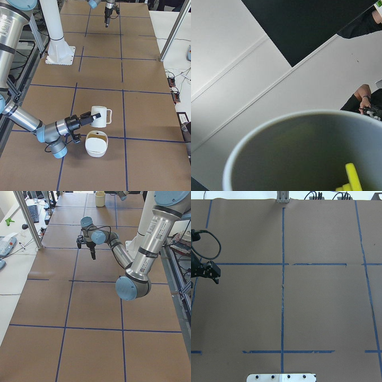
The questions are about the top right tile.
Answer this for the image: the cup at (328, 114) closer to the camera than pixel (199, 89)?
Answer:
yes
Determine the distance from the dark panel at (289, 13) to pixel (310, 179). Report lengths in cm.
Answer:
Estimated: 61.2 cm.
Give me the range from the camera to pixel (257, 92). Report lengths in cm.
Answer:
The depth is 274.8 cm.
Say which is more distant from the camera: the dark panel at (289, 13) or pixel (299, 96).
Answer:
Pixel (299, 96) lies farther out.
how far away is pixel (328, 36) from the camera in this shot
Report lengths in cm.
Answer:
I'd estimate 69.2 cm.
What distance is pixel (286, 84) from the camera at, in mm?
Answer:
That's 2745 mm.
